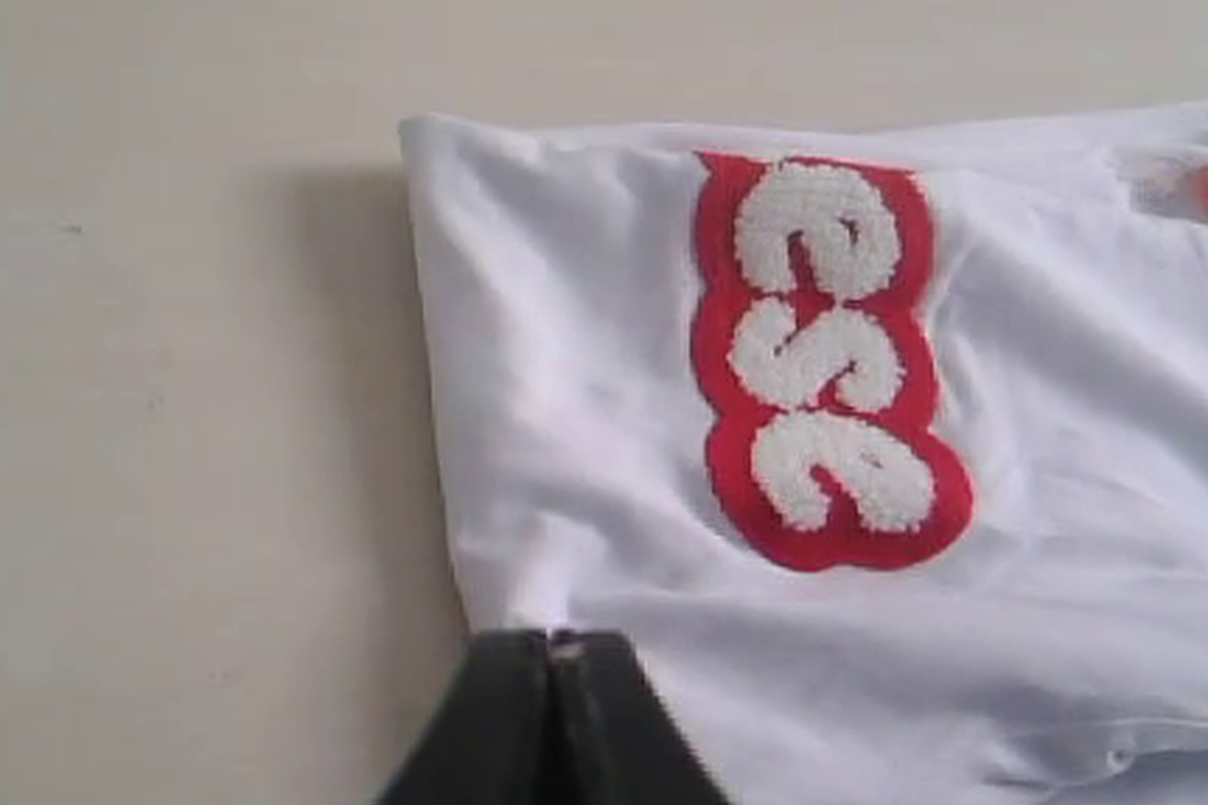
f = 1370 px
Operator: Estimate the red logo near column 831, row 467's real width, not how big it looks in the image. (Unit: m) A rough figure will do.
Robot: Around 0.07 metres.
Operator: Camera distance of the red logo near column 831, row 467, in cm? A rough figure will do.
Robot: Around 35 centimetres.
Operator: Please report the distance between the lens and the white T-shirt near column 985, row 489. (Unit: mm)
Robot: Around 359 millimetres.
